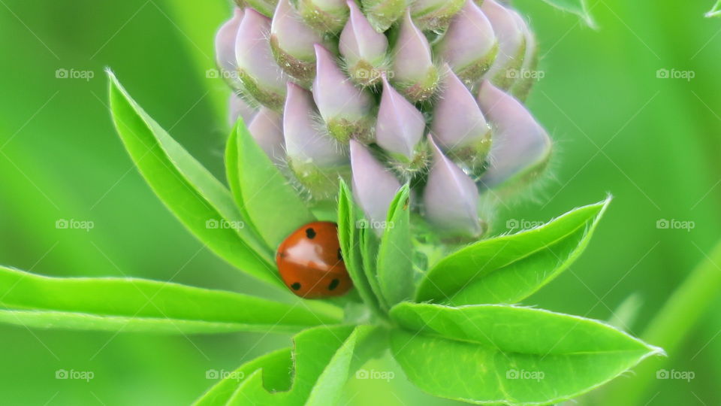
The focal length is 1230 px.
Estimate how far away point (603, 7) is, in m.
0.120
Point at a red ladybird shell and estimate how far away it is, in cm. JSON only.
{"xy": [314, 262], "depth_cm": 8.9}
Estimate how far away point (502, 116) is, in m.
0.088
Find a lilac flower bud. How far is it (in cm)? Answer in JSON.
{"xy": [310, 146], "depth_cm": 8.7}
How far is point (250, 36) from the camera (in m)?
0.088
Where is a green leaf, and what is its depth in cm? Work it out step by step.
Pixel: (189, 189)
Edge pixels: (108, 73), (284, 288)
Size in pixels = √((284 - 108)² + (288 - 73)²) = 278 px
Actual size ≈ 2.1 cm
Distance from the camera = focal length · actual size / size in pixels = 1230 · 2.1 / 278 = 9.3 cm
